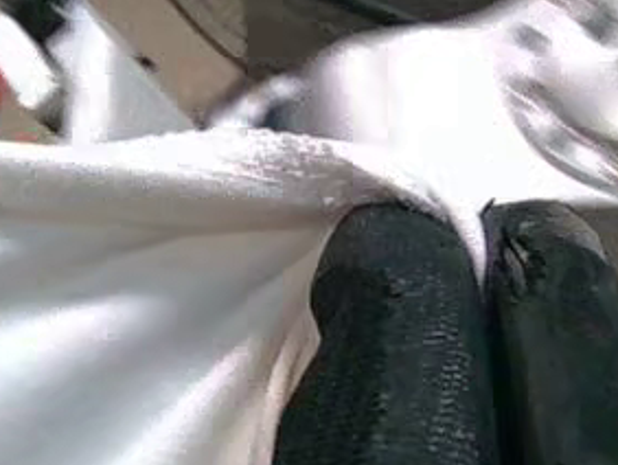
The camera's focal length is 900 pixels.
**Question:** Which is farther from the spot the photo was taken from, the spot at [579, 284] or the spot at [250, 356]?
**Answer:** That's the spot at [250, 356].

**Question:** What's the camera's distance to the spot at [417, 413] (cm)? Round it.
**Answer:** It's 6 cm away.

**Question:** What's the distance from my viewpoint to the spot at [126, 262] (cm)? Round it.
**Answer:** Around 11 cm.

